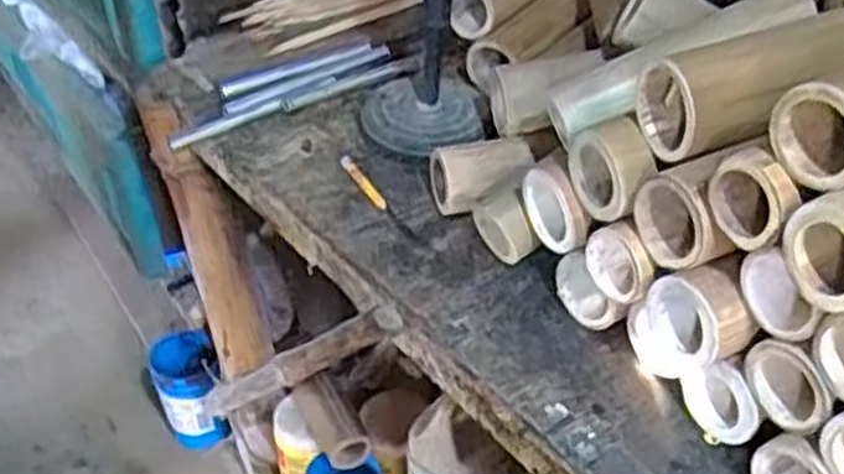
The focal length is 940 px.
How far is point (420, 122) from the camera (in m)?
0.779
